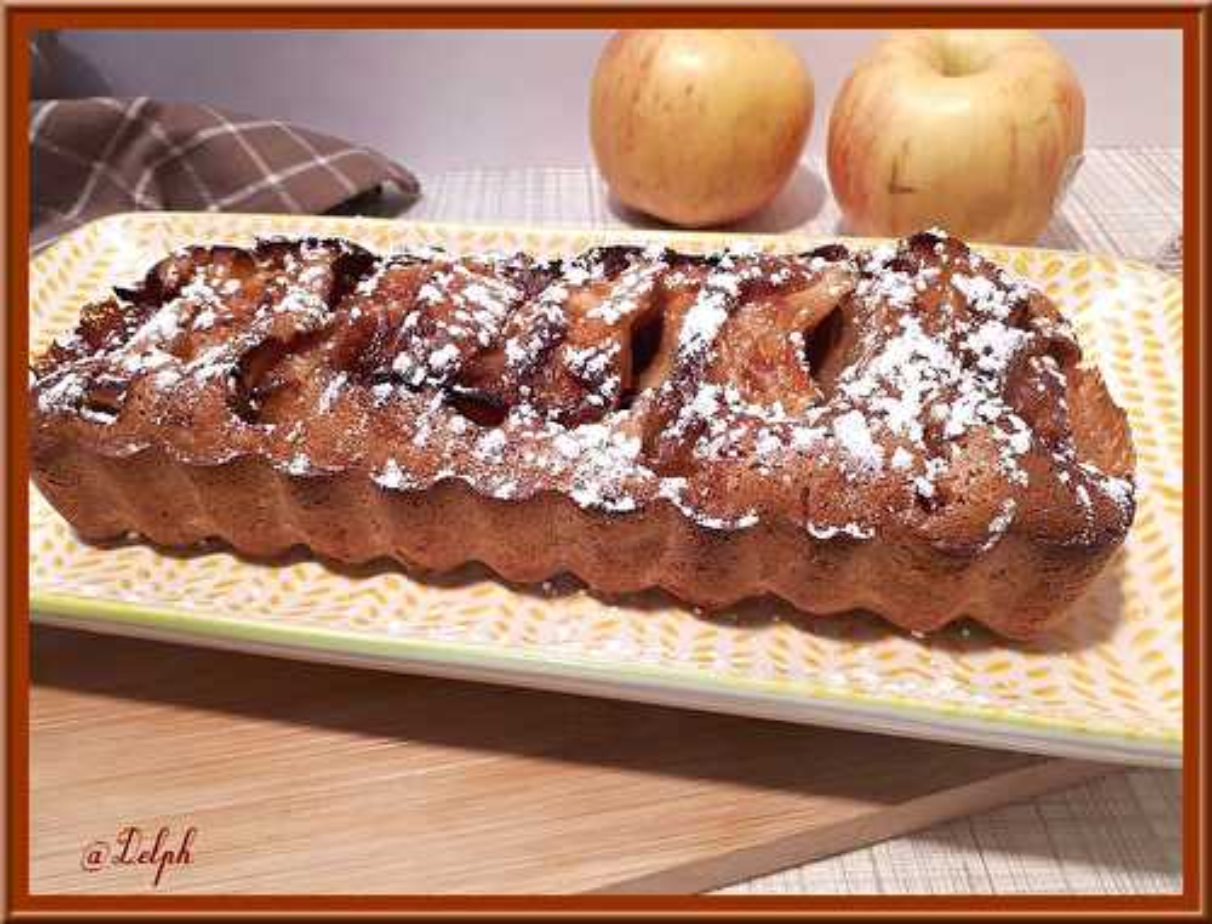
the yellow apple near (956,134) distance from lens: 52.9 centimetres
depth reading for the brown plaid cloth: 60.9 centimetres
pixel (493,731) depth estimate: 42.6 centimetres
Distance (the yellow apple near (956,134), the brown plaid cloth near (185,161)): 26.8 centimetres
measured depth of the baked cake loaf: 42.9 centimetres
